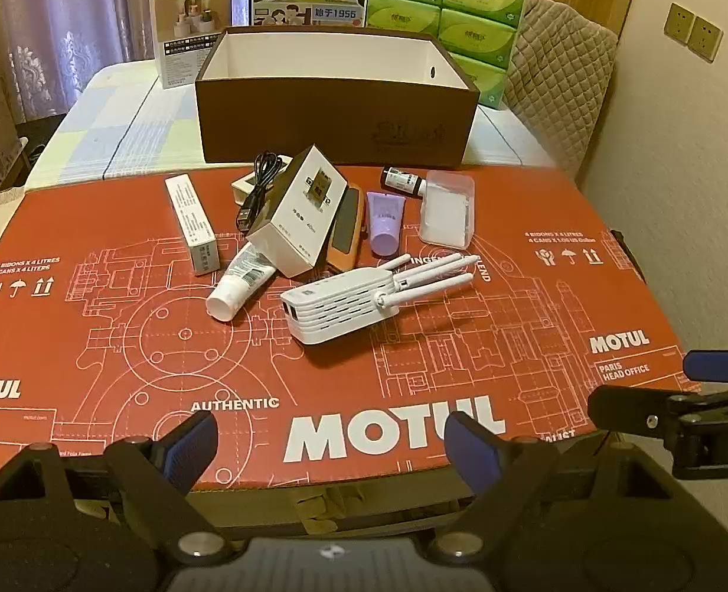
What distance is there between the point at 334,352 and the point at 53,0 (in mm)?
1800

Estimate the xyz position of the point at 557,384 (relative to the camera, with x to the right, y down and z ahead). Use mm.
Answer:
(179, 80, 371)

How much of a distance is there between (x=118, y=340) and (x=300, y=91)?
1.101ft

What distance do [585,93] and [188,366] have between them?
109.7cm

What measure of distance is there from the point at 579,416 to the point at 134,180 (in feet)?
1.875

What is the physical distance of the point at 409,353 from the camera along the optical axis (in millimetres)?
377

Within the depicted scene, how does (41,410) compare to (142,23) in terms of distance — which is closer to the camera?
(41,410)

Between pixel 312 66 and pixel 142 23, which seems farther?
pixel 142 23

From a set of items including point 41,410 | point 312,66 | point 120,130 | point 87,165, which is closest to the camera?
point 41,410

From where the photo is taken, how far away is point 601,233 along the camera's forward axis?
535mm

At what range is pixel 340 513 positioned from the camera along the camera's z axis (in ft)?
2.004

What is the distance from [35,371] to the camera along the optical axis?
0.309 metres

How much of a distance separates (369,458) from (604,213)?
3.637ft

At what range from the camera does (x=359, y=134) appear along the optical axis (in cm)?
52.6

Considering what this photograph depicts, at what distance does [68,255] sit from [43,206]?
0.415 ft

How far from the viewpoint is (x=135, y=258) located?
1.352 ft

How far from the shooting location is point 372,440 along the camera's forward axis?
1.050 ft

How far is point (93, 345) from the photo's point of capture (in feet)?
1.107

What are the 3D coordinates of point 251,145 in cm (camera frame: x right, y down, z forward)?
(-13.8, -19.1, 51.8)

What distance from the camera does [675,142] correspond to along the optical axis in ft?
2.664

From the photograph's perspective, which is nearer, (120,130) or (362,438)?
(362,438)

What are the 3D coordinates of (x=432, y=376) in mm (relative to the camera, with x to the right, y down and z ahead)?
(58, 67, 364)

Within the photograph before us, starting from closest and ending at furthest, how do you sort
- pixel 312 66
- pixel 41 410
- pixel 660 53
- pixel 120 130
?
pixel 41 410 → pixel 120 130 → pixel 312 66 → pixel 660 53
